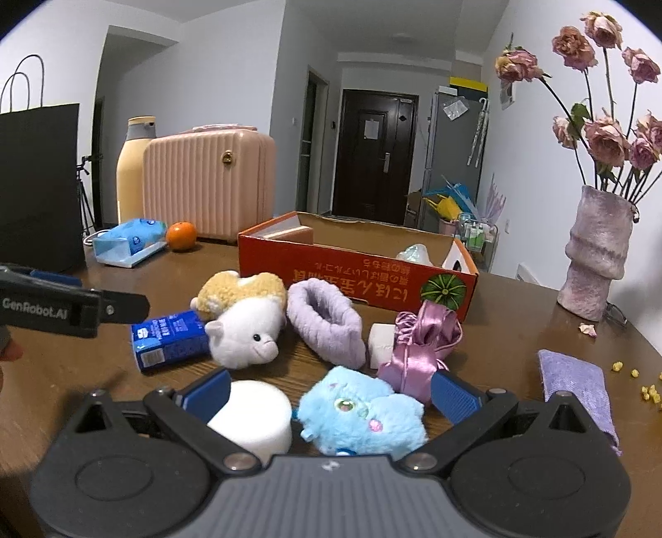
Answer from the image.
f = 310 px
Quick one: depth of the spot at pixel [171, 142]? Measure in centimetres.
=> 52.5 centimetres
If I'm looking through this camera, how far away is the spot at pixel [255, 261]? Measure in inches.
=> 16.4 inches
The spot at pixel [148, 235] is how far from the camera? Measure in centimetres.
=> 48.4 centimetres
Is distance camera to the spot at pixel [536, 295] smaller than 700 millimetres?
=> yes
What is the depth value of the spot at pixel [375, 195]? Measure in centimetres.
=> 460.9 centimetres
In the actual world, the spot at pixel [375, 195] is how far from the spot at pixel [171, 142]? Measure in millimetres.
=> 4400 millimetres
